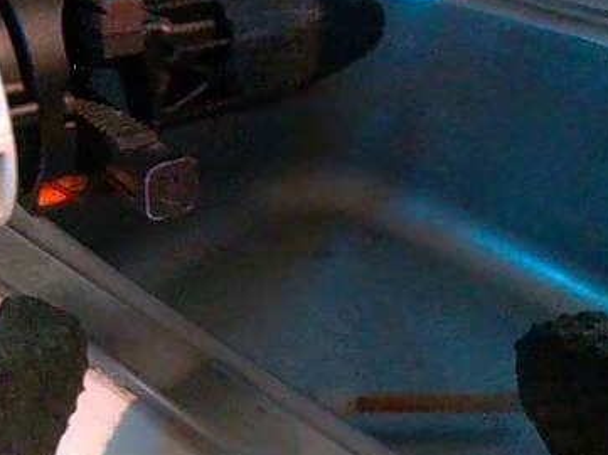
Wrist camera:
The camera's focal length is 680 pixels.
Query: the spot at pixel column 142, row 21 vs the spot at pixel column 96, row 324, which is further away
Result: spot at pixel column 96, row 324
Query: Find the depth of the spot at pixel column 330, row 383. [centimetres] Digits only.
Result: 39.0
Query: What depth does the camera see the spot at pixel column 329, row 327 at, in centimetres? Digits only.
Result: 42.4
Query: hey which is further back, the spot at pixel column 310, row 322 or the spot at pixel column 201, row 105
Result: spot at pixel column 310, row 322
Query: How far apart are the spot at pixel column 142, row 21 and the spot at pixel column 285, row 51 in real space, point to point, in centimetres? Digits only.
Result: 3.7
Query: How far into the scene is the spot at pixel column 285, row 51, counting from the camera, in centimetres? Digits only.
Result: 15.5
